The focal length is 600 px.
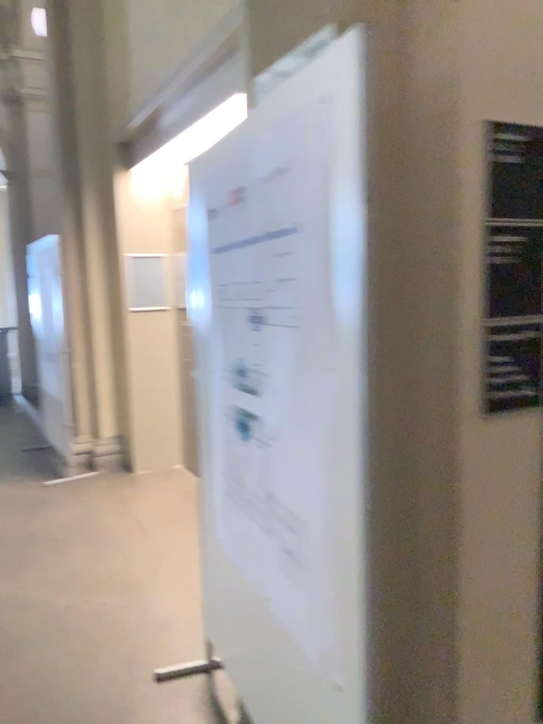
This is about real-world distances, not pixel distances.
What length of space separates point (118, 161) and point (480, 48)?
382 centimetres

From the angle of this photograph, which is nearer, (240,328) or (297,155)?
(297,155)

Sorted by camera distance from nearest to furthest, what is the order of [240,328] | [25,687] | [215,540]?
1. [240,328]
2. [215,540]
3. [25,687]

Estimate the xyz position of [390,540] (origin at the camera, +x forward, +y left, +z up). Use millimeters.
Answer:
(1544, -301, -462)

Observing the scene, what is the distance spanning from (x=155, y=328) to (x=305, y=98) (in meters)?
3.81

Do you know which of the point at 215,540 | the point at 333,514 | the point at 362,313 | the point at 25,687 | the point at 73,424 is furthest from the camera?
the point at 73,424

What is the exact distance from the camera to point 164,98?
3.62m

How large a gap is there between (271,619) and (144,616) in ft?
4.31

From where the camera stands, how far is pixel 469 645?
1.42 metres

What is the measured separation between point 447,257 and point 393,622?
94cm

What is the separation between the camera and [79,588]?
3041 mm

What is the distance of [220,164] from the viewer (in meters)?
1.80

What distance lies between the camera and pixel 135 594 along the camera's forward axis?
296cm

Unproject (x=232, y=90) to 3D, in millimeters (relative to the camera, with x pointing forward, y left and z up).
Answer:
(2975, 201, 1330)

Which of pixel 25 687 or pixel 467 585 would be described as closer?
pixel 467 585

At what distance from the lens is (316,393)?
131 cm

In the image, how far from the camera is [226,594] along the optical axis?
6.82 feet

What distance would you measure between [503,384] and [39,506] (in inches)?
146

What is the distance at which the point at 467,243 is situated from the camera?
4.25 feet

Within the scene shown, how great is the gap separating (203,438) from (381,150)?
1.26m

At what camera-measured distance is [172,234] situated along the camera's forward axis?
15.9 ft

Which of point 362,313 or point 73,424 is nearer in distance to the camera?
point 362,313

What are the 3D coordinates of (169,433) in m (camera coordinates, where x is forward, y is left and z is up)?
(4.99, 0.85, -0.60)
